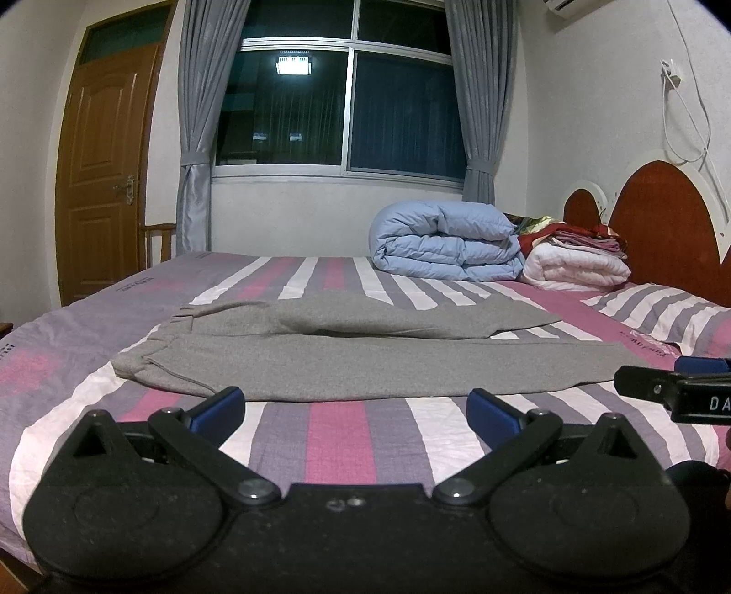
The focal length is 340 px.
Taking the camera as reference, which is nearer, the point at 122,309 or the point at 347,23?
the point at 122,309

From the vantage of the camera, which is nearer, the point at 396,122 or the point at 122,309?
the point at 122,309

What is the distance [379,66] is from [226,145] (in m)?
1.074

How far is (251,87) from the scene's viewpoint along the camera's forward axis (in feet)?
5.471

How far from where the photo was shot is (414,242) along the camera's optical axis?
1.083 metres

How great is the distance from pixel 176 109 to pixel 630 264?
2480mm

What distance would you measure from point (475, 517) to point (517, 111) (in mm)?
2495

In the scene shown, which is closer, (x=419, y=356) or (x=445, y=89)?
(x=419, y=356)

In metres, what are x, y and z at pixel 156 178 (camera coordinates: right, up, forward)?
(-1.186, 0.788, 1.628)

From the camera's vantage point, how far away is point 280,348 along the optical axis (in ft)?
1.507

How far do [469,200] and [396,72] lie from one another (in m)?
0.955

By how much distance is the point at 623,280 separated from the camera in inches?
42.32

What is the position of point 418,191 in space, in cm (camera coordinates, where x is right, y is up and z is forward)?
(36.3, 73.0, 193.6)

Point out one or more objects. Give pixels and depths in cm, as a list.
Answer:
- striped bed sheet (338,437): 28.3 cm
- grey pants (365,361): 44.9 cm

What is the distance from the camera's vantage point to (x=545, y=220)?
109.7cm

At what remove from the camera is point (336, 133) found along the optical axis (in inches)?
71.49

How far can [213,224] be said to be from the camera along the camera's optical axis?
5.862 feet

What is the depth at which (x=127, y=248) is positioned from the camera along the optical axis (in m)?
1.683
